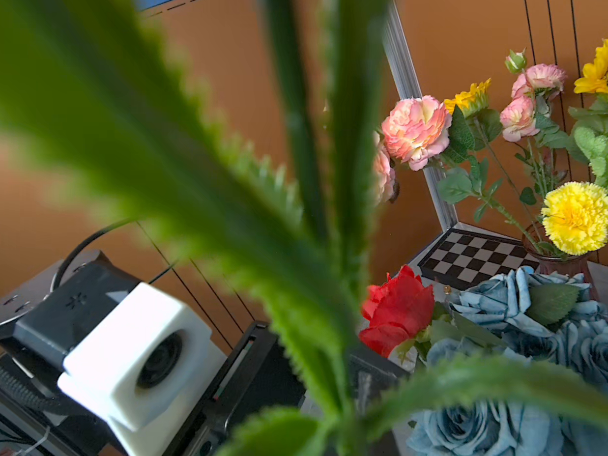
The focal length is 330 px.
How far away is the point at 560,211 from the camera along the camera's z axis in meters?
0.312

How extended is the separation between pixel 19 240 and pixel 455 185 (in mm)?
708

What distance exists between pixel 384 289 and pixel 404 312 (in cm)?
2.5

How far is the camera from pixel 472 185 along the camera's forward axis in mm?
371

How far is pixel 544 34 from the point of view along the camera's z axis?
500 millimetres

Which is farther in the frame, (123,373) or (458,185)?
(458,185)

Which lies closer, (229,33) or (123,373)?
(123,373)

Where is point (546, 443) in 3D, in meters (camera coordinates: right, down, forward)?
(0.134, 0.111, 0.170)

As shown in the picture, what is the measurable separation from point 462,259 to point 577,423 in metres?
0.605

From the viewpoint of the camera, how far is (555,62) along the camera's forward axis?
506 millimetres

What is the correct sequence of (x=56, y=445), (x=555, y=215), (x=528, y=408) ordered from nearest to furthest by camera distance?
(x=528, y=408)
(x=555, y=215)
(x=56, y=445)

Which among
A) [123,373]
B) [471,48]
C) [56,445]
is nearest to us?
[123,373]

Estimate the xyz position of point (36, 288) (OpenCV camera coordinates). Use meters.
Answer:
(-0.141, 0.029, 0.206)

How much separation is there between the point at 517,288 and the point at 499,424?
10.4 cm

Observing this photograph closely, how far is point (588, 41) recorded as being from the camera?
1.477ft

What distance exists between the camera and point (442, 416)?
0.686 ft

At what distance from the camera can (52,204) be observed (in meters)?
0.642

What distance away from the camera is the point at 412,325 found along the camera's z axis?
273 millimetres

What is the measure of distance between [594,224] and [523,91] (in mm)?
258

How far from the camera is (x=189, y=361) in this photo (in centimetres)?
15.6

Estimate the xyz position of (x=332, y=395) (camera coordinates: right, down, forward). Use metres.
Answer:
(0.011, 0.054, 0.118)

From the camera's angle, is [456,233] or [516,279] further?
[456,233]

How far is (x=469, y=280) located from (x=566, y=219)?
0.432 meters
